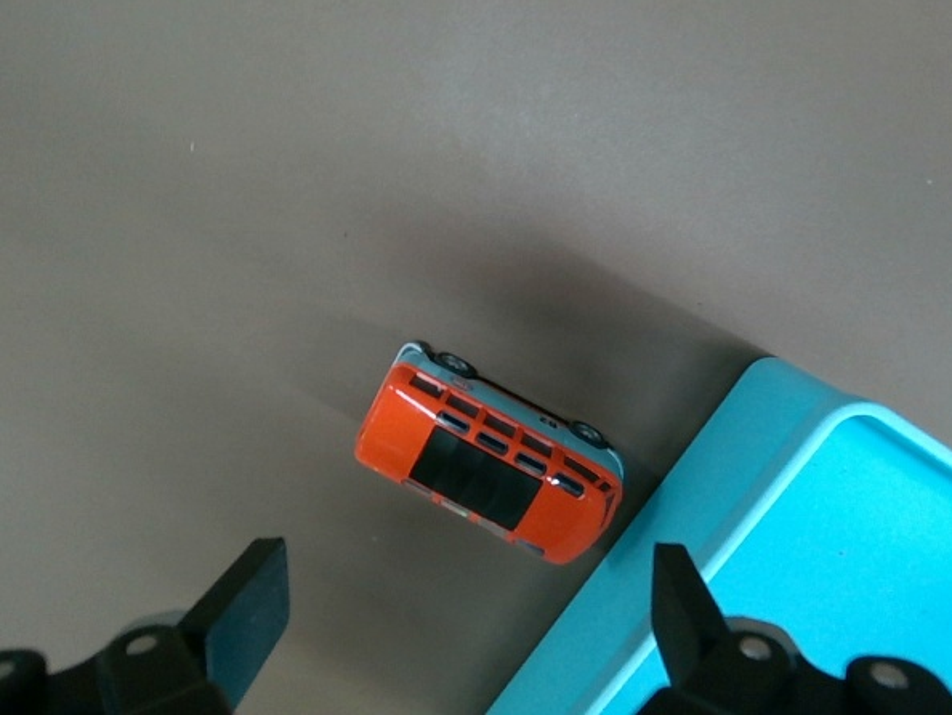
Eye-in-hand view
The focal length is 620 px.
Q: Give me the fingertip distance to the small orange bus at (489, 475). In cm, please. Answer in a sentence.
A: Measured at the fingertips, my distance to the small orange bus at (489, 475) is 9.1 cm.
Q: The blue box at (835, 585) relative to the end effector axis, up/down, as seen from the wrist camera (cm)? Answer in a sentence.
A: Seen from the wrist camera, the blue box at (835, 585) sits off the gripper axis vertically, at 8.2 cm down.
Q: How far sideways must you move the gripper to be aligned with the blue box at (835, 585) (cm)? Answer in a sentence.
A: The lateral move that lines the hand up with the blue box at (835, 585) is 17.1 cm right.
